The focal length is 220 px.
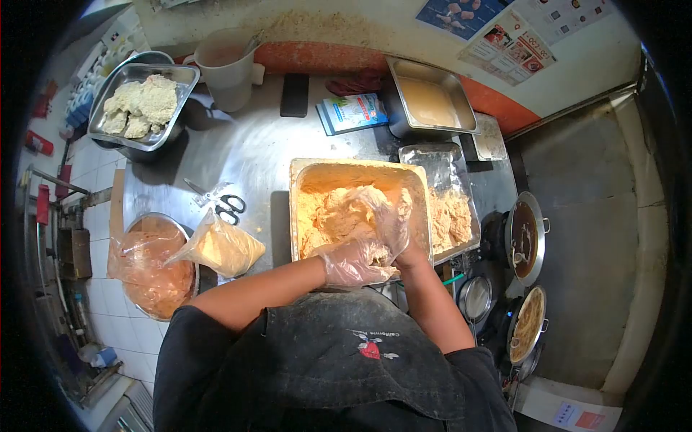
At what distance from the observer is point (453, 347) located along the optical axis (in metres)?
0.325

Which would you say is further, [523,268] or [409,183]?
[523,268]

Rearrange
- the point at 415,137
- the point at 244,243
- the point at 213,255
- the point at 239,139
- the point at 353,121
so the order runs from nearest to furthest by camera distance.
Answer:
the point at 213,255
the point at 244,243
the point at 239,139
the point at 353,121
the point at 415,137

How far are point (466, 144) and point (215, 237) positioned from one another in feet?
3.619

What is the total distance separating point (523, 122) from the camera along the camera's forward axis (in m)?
1.018

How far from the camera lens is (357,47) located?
1.684ft

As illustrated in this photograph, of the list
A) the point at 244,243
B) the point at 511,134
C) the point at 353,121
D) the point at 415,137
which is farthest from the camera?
the point at 511,134

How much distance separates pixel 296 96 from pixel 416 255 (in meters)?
0.547

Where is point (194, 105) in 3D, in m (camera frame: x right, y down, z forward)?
(-0.476, -0.337, 0.473)

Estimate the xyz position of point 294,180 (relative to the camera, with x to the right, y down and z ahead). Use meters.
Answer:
(-0.114, -0.072, 0.417)

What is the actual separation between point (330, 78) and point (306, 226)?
18.70 inches

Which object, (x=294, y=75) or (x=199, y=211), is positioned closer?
(x=199, y=211)

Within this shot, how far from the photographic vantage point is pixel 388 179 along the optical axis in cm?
56.0

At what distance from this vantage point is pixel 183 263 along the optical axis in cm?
37.6

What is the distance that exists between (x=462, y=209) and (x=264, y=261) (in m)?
0.634

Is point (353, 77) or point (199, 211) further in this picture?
point (353, 77)

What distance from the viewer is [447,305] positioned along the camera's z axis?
1.156ft

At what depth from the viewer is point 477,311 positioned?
917 millimetres

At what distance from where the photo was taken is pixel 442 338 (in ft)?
1.082

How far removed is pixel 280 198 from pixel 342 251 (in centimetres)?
26.8

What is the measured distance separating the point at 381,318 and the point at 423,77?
2.463 feet

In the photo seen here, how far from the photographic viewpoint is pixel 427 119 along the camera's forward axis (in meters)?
0.643

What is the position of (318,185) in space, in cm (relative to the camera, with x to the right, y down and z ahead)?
(-8.7, -7.9, 54.4)
